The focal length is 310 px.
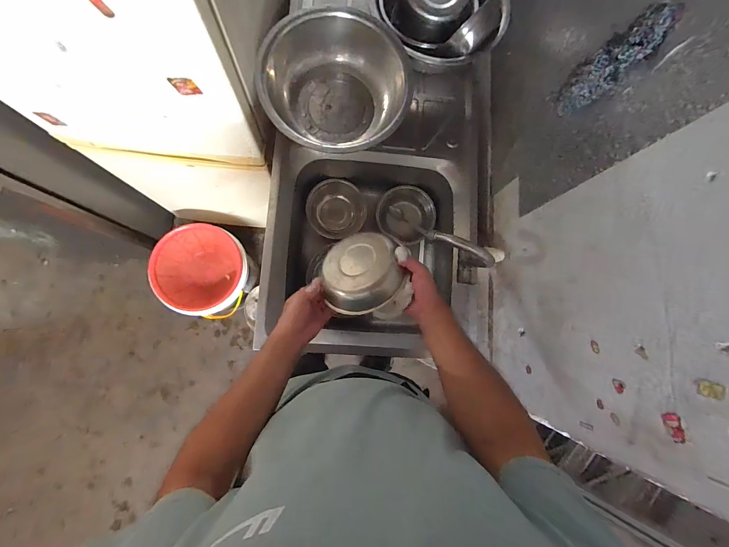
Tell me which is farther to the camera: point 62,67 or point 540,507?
point 62,67

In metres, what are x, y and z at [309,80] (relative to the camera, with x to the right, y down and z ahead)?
(-0.141, -0.490, 0.794)

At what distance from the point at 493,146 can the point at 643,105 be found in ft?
1.385

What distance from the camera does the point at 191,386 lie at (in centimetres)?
139.8

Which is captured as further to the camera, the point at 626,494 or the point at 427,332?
the point at 626,494

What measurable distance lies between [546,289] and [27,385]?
81.00 inches

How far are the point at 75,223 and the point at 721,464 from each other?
200.4 centimetres

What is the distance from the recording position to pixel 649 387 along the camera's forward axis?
0.358 m

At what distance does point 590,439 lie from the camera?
17.09 inches

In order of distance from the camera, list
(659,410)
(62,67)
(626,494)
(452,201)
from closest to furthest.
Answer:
(659,410) → (62,67) → (452,201) → (626,494)

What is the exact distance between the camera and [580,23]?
52.6 cm

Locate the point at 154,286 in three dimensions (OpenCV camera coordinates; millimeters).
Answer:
(-741, 45, 1104)

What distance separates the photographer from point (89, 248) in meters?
1.454

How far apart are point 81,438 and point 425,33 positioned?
1.994m

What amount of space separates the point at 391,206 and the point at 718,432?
793 millimetres

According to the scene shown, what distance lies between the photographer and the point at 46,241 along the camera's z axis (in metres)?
1.437

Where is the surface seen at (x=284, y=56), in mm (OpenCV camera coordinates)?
(-178, -482, 697)

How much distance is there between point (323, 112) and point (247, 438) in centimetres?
73.7

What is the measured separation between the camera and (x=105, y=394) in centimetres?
139.1

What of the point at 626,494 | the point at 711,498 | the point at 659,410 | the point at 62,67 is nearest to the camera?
the point at 711,498

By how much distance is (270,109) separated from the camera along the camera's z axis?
2.152 feet

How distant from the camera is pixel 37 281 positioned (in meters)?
1.446

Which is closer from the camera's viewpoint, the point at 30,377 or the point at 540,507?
the point at 540,507
